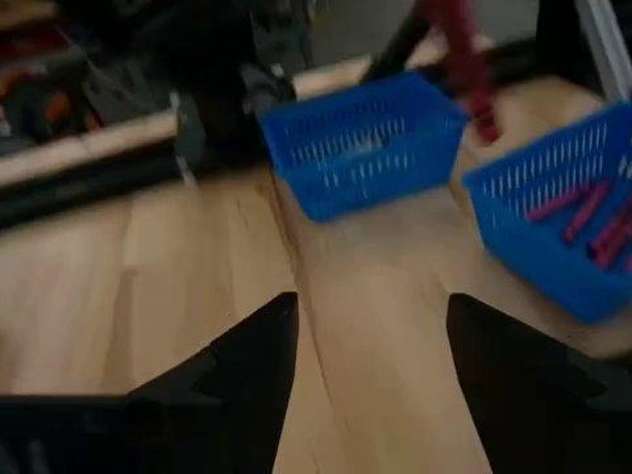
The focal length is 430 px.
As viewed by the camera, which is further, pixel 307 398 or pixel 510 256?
pixel 510 256

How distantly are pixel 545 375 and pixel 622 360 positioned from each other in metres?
0.139

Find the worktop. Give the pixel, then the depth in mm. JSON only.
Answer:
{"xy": [362, 285], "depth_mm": 293}

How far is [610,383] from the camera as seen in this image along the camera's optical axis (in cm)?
5.9

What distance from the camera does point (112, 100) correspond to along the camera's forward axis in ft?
8.889

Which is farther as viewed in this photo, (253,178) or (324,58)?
(324,58)

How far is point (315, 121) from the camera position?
1.328 feet

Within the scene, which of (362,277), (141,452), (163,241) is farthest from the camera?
(163,241)

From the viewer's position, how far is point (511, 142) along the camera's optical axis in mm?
382

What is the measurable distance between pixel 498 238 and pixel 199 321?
8.22 inches

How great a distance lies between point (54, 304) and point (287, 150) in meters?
0.233

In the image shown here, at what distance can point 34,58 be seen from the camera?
3.096 metres

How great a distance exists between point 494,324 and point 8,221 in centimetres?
49.8

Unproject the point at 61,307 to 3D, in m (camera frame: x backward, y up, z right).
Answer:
(-0.342, -0.055, -0.199)

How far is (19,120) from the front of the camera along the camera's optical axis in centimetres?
170.2

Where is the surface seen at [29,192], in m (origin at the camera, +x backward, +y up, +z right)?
(-0.460, 0.046, -0.300)

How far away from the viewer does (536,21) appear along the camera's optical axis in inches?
17.81

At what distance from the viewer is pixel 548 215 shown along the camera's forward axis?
0.298 meters
